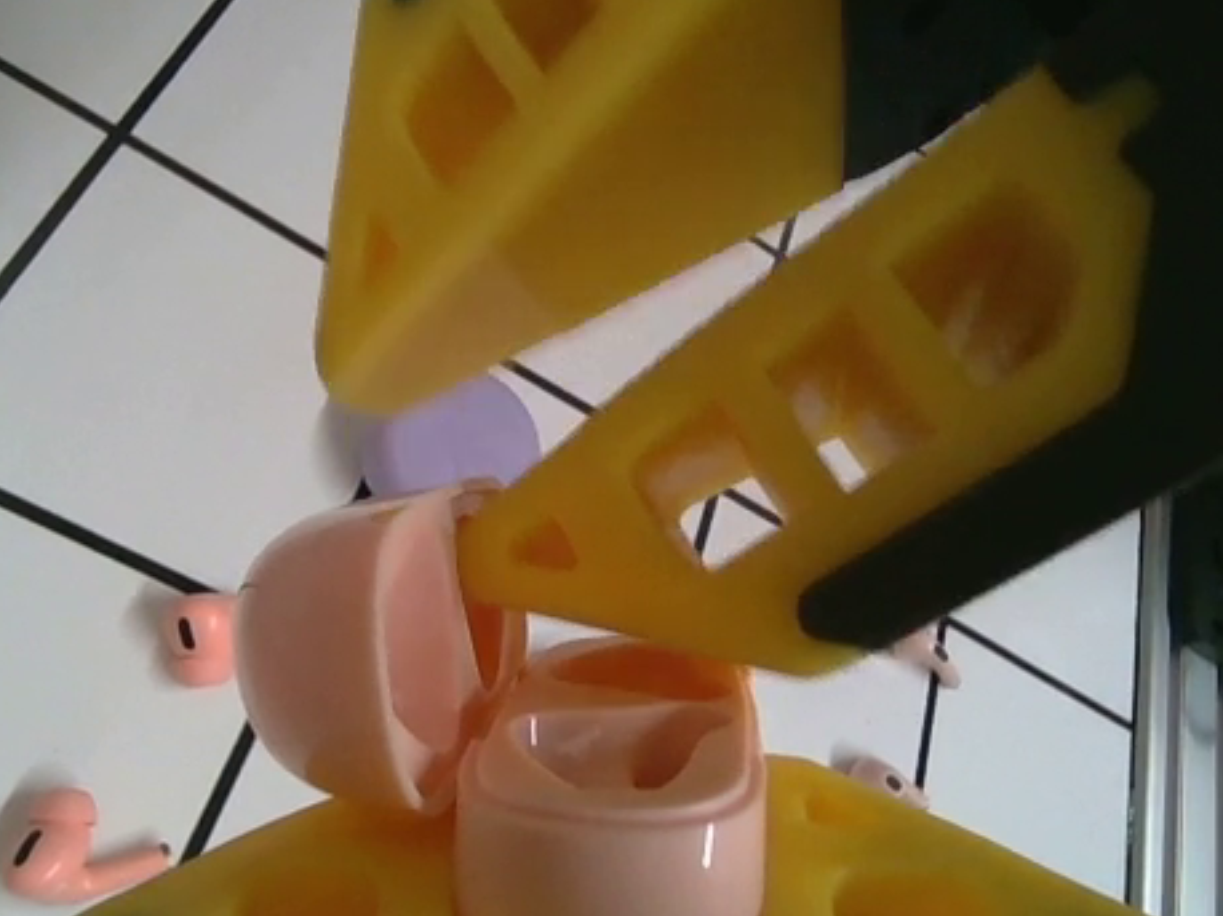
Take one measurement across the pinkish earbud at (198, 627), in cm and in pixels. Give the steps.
Real span: about 2.0 cm
Endpoints: (198, 596), (198, 684)
Span in the image = 684 - 596 = 88 px
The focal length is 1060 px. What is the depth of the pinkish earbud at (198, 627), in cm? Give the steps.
Distance from the camera = focal length * real span / span in the image = 1060 * 2.0 / 88 = 24.1 cm
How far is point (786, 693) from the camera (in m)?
0.324
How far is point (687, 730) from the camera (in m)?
0.078
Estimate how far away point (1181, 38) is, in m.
0.062
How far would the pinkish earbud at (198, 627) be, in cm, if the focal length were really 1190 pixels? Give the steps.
Distance from the camera = focal length * real span / span in the image = 1190 * 2.0 / 88 = 27.0 cm
